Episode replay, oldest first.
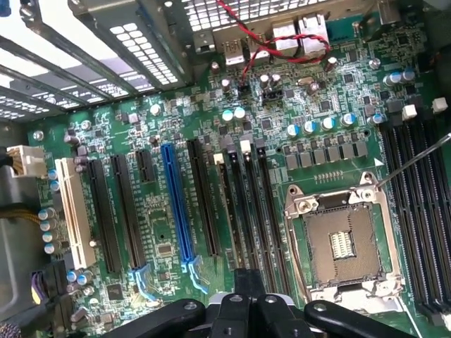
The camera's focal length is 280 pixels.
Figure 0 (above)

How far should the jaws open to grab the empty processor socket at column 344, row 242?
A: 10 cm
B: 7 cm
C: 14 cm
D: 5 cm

D

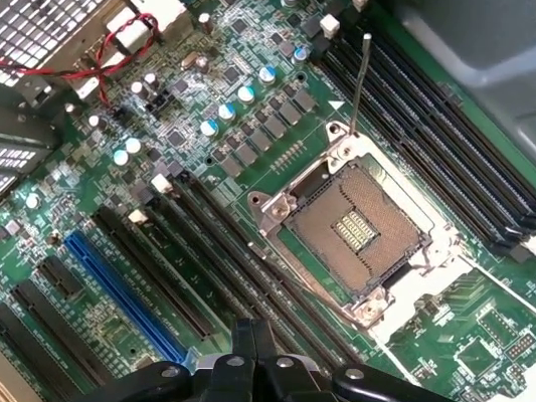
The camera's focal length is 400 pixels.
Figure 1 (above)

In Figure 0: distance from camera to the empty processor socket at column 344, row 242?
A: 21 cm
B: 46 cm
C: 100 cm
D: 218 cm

A

